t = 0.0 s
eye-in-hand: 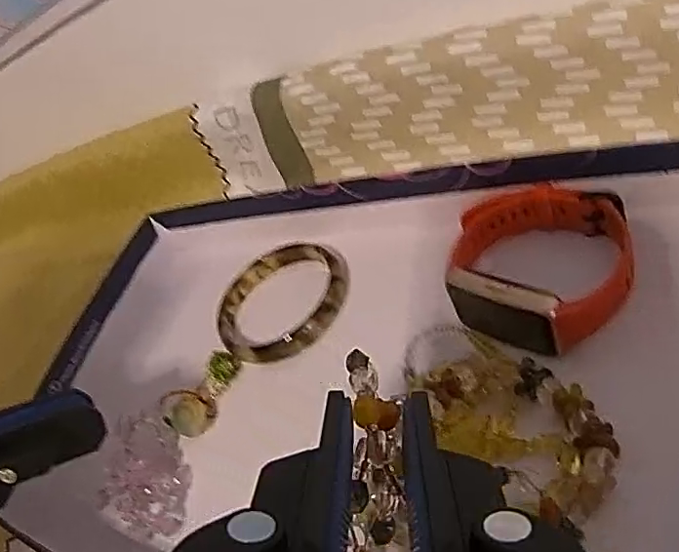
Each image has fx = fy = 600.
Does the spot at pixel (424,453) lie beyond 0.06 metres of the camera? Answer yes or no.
Yes

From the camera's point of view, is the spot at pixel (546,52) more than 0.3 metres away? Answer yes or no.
No

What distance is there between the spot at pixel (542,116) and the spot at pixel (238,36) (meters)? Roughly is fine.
Around 0.18 metres

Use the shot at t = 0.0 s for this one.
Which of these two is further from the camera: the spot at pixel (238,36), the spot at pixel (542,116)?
The spot at pixel (238,36)

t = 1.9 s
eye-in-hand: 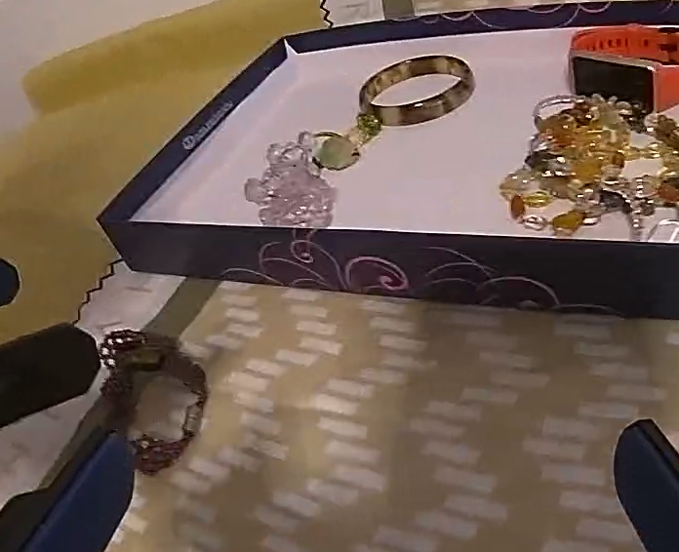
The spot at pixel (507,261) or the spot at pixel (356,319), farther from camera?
The spot at pixel (356,319)

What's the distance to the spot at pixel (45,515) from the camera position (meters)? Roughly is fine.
Around 0.08 metres

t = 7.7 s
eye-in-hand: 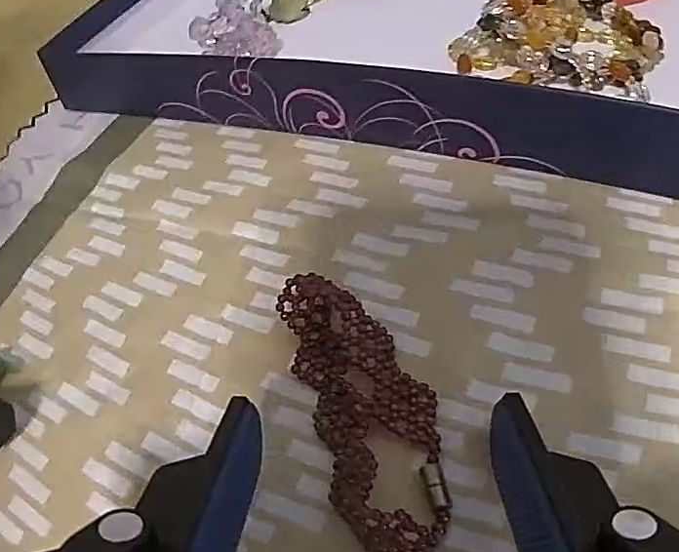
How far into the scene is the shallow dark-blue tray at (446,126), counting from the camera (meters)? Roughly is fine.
Around 0.17 metres

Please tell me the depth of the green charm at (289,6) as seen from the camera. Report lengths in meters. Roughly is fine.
Around 0.25 metres

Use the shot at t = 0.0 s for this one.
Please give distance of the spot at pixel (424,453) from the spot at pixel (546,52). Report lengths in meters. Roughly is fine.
Around 0.22 metres

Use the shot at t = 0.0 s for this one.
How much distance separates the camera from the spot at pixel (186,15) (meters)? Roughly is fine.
Around 0.33 metres

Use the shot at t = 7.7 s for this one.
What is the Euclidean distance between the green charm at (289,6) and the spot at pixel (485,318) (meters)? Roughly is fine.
Around 0.18 metres

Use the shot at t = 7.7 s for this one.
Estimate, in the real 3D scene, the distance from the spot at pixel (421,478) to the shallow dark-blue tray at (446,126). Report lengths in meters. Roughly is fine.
Around 0.10 metres

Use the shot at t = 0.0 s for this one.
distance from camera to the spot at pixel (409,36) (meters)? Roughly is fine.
Around 0.30 metres

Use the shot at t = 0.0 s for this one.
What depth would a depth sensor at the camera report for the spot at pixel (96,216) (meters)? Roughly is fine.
Around 0.46 metres

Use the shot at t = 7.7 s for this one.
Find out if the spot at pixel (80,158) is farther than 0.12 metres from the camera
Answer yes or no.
Yes

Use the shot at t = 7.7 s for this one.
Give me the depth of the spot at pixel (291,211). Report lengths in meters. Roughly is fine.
Around 0.18 metres

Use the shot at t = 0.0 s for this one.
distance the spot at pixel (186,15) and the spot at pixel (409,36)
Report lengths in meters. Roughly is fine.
Around 0.14 metres

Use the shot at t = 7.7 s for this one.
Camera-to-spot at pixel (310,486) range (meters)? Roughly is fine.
Around 0.13 metres

